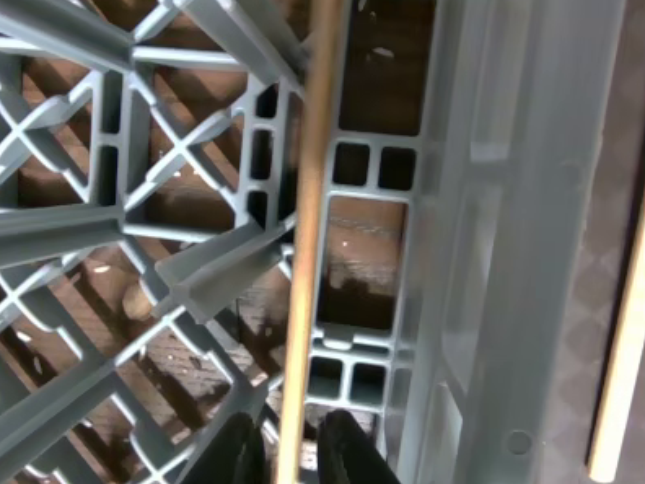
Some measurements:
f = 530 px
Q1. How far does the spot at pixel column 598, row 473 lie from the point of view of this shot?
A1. 176 mm

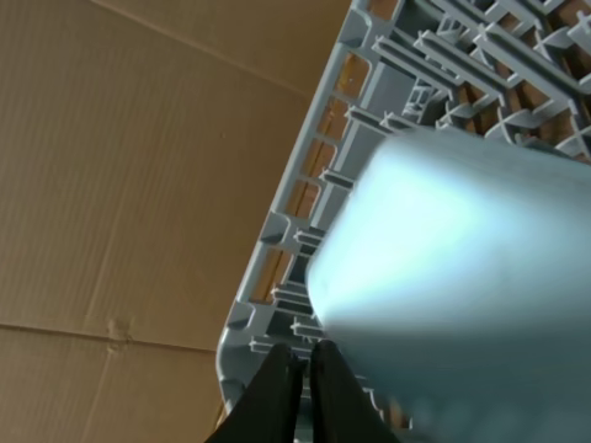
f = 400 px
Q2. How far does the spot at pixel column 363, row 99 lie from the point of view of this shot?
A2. 380 mm

